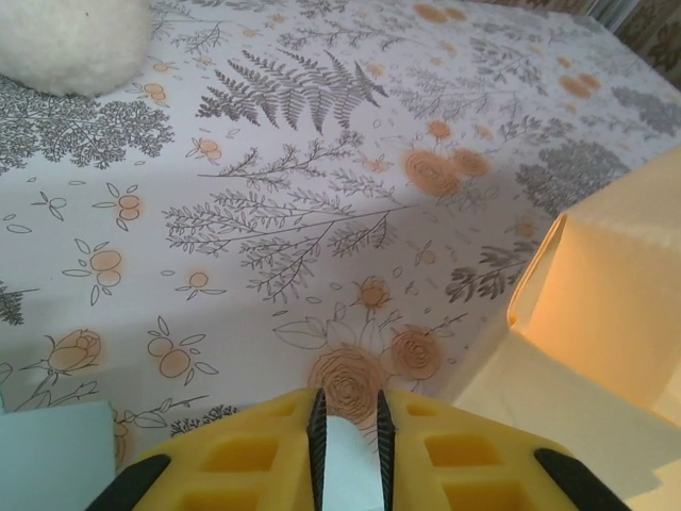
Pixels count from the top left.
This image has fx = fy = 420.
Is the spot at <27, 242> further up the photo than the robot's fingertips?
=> Yes.
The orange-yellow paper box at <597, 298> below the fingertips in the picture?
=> No.
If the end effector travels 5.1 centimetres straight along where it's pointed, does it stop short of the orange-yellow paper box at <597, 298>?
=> No.
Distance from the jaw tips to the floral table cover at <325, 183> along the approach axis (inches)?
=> 7.4
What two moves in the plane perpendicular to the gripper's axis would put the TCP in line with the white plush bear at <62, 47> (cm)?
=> 14.1 left and 7.6 up
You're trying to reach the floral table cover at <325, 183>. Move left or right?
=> left
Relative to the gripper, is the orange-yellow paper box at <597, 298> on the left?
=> No.
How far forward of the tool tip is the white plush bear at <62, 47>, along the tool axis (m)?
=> 0.156
